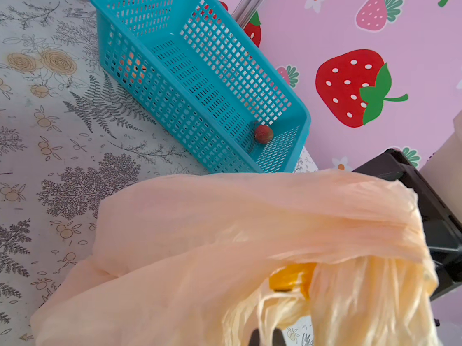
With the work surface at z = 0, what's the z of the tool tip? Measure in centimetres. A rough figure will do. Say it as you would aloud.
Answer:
Twenty-seven centimetres
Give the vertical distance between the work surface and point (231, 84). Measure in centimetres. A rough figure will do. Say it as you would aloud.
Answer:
Two centimetres
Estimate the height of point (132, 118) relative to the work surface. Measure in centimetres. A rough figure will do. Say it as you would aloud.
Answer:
Zero centimetres
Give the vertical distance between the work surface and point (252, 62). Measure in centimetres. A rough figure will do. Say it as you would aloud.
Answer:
Eight centimetres
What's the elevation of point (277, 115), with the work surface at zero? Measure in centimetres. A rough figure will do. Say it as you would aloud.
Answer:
Five centimetres
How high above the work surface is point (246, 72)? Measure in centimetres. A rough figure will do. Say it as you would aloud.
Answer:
Six centimetres
